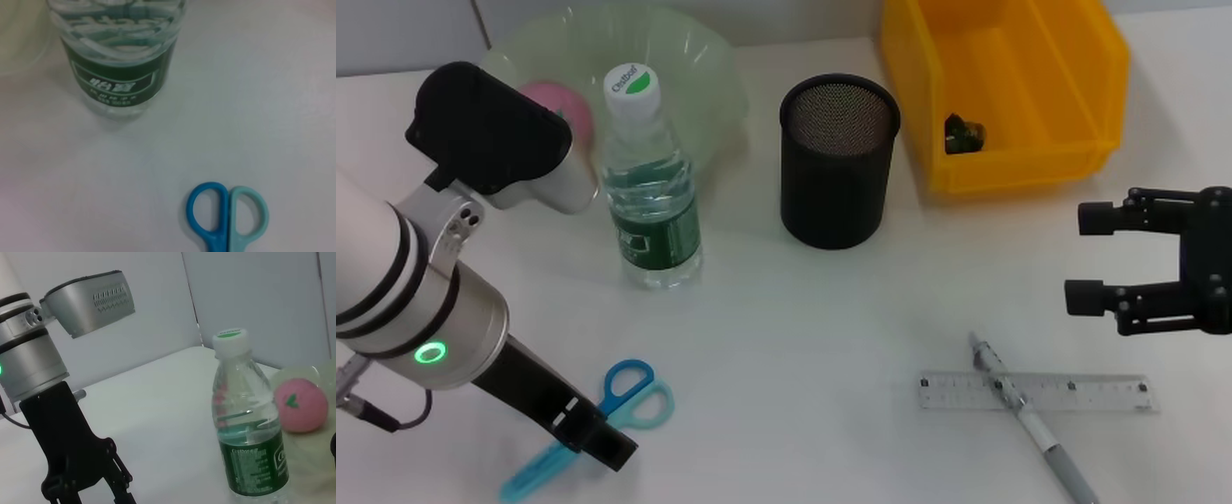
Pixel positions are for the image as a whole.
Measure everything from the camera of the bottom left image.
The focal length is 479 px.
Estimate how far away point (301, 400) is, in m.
0.560
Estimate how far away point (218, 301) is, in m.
0.892
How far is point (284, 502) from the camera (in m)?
0.457
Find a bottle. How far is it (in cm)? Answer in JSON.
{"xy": [249, 435], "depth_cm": 42.4}
